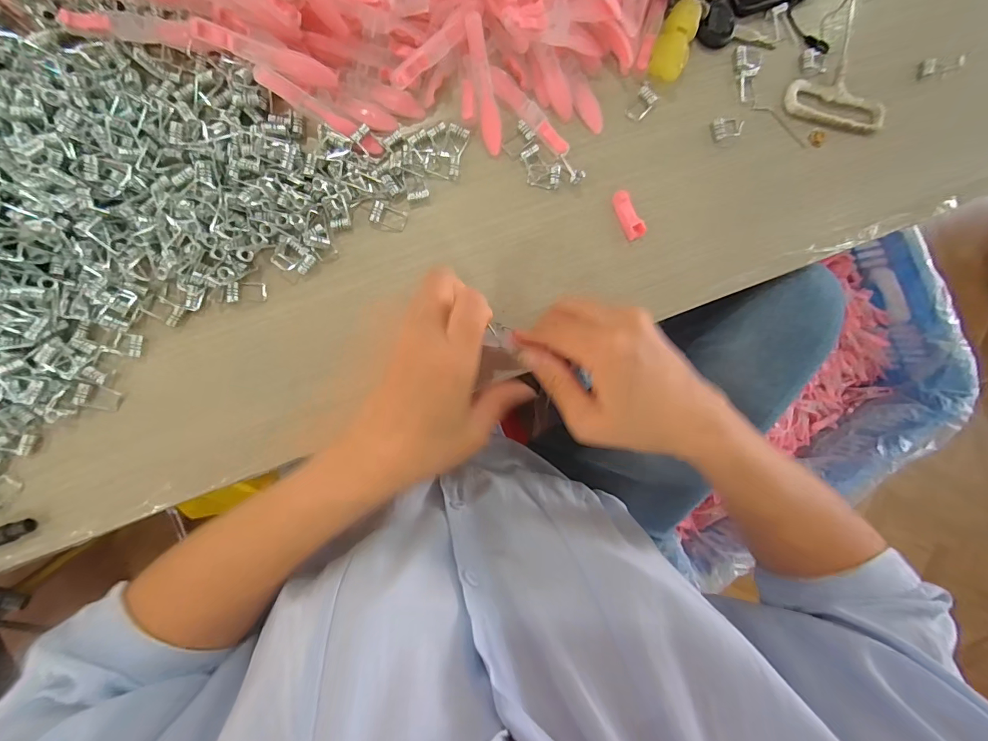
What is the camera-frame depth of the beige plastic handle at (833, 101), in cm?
32.7
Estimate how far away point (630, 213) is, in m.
0.299
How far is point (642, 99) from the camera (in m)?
0.302
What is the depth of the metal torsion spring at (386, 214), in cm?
28.3
